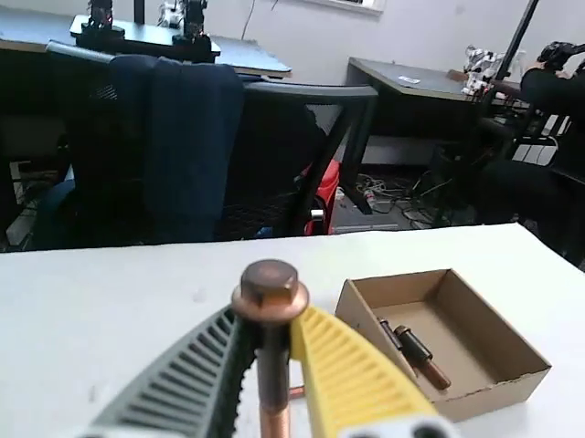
Of point (189, 203) and point (303, 23), the shallower in depth is point (189, 203).
The estimated depth of point (472, 137) from the camera is 2.2 metres.
The distance between the lens and point (456, 76) is 2.3 metres.
